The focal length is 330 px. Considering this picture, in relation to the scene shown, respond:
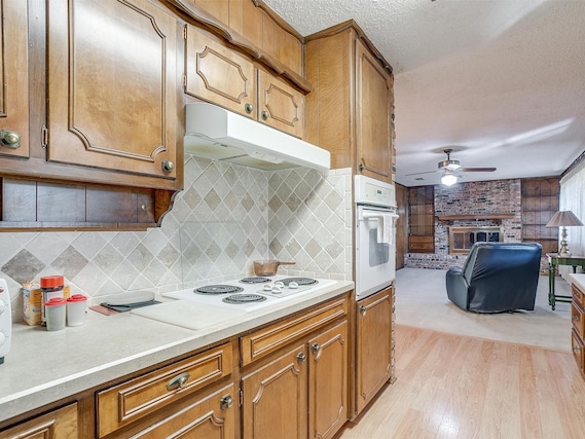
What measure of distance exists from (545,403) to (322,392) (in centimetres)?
174

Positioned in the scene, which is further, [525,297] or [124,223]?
[525,297]

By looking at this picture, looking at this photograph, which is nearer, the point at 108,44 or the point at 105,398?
the point at 105,398

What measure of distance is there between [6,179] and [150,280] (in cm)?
75

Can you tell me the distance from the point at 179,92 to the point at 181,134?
0.55ft

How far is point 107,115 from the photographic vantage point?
1.09 meters

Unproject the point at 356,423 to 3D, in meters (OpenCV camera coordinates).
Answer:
(0.40, 1.27, 2.06)

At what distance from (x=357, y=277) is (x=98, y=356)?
1.44 meters

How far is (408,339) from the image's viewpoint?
3.50 meters

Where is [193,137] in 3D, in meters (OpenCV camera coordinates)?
(-0.43, -0.36, 1.43)

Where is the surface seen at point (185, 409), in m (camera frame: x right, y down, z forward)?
(-0.32, 0.58, 0.99)

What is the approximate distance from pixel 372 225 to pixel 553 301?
4.21 metres

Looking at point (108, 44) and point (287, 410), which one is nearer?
point (108, 44)

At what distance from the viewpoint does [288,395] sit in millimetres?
1438

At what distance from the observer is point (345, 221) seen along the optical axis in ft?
6.48

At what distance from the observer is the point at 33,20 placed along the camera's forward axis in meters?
0.92

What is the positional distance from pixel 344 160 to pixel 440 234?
8205 mm

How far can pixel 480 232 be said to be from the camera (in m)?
8.81

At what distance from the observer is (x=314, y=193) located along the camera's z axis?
210 centimetres

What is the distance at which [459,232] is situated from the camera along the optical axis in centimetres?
902

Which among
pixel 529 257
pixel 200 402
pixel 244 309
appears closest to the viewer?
pixel 200 402

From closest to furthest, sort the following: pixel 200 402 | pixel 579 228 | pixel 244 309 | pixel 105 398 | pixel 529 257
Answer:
pixel 105 398
pixel 200 402
pixel 244 309
pixel 529 257
pixel 579 228

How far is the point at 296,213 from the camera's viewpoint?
2.18 meters
